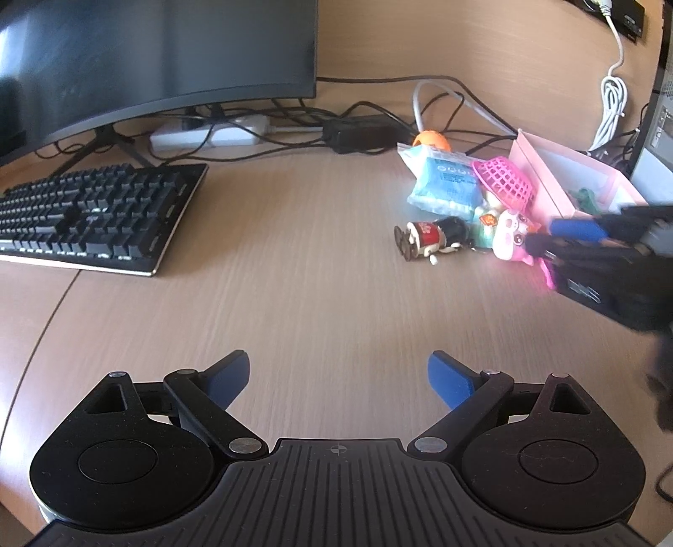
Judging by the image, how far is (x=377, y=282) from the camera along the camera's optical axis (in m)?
0.23

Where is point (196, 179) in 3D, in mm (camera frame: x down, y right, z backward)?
(-94, -136, -273)

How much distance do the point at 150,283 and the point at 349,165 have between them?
0.26 metres

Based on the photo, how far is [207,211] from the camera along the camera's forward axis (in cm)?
29.3

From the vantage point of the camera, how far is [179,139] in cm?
39.0

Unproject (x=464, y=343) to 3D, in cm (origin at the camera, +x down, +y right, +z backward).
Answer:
(4.5, 8.6, -19.8)

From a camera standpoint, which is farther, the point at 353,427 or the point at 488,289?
the point at 488,289

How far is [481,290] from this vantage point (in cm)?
23.0

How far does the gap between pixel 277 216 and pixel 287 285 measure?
87mm

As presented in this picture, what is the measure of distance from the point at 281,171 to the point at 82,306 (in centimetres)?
25.7

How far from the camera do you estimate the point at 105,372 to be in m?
0.17

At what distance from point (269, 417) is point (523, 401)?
0.13 meters

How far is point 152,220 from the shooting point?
22.6cm

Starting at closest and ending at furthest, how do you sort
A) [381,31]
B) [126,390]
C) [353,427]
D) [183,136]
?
[126,390] → [353,427] → [381,31] → [183,136]

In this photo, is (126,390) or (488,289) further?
(488,289)

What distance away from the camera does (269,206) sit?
29.8 cm

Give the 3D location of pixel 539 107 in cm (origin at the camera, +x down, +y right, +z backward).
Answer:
(-27.3, 32.6, -37.1)

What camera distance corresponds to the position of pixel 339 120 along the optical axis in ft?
1.26

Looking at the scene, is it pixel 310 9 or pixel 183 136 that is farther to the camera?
pixel 183 136

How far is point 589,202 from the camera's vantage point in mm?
314

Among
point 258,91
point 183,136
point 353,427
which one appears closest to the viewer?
point 353,427

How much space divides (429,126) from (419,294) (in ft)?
1.09

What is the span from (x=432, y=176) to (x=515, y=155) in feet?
0.57
